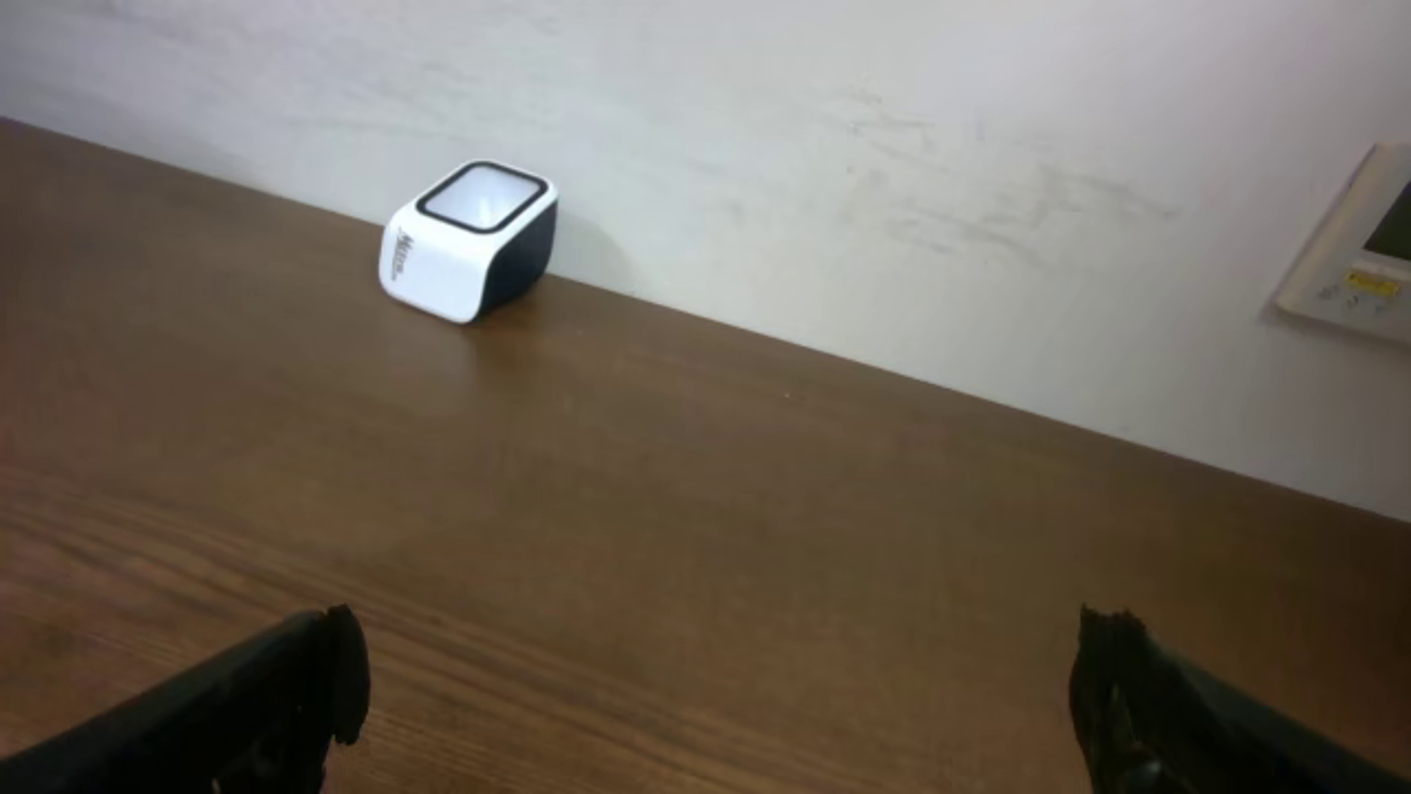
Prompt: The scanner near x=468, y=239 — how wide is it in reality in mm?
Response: Around 122 millimetres across.

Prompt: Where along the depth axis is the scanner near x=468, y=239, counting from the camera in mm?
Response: Estimated at 505 millimetres.

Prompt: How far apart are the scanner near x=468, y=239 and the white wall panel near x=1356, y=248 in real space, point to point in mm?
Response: Best guess: 632 millimetres.

